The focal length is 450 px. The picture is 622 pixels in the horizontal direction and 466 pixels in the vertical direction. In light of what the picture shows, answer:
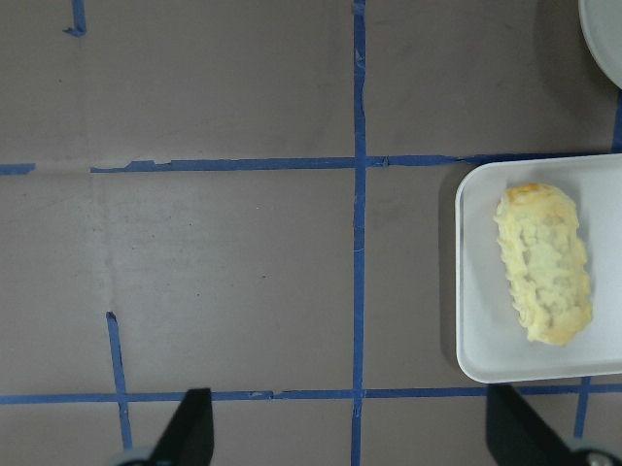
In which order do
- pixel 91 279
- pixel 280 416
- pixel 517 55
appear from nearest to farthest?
pixel 517 55 < pixel 91 279 < pixel 280 416

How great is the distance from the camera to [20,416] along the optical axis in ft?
1.569

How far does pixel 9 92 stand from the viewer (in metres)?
0.404

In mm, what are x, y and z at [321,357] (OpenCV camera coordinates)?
(8, 128, 463)

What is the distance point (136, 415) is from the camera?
18.81 inches

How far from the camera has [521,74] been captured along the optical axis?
1.316 feet

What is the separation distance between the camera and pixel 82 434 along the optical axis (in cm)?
48.3

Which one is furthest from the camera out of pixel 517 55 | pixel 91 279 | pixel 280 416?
pixel 280 416

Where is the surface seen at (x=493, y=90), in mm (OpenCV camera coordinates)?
(161, -128, 404)

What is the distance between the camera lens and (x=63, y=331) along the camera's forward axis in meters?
0.456

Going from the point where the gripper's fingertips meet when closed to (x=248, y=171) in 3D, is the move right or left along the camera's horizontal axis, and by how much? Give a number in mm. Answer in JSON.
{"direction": "left", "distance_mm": 72}

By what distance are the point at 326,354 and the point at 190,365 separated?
139 mm

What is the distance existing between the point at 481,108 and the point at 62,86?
37.6 centimetres

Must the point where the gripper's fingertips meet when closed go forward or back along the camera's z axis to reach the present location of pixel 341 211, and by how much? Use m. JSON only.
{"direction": "forward", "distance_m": 0.269}

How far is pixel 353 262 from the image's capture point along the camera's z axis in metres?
0.440

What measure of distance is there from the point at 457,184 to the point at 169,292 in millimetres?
297

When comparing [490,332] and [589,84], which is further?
[490,332]

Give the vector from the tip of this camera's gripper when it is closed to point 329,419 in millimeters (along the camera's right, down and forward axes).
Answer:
(6, 141, 319)

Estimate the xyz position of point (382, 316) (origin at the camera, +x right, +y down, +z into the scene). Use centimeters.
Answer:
(6.9, 8.3, 45.3)

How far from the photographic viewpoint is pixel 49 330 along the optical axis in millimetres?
456

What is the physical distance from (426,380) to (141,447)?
313 millimetres

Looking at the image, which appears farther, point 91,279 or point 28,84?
point 91,279

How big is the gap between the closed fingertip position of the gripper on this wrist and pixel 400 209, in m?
0.289

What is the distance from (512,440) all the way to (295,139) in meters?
0.330

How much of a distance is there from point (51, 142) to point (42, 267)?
0.123 metres

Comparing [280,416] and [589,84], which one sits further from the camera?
[280,416]

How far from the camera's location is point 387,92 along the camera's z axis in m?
0.405
